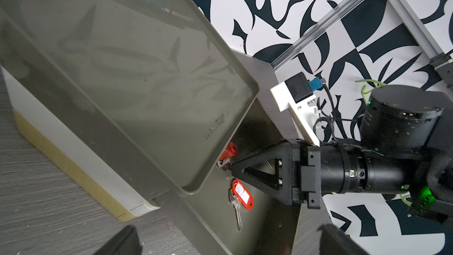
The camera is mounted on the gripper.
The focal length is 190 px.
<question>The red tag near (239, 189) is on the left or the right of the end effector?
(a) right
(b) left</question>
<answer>a</answer>
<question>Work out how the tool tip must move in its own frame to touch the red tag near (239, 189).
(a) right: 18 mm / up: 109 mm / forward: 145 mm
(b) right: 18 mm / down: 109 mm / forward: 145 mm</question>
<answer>b</answer>
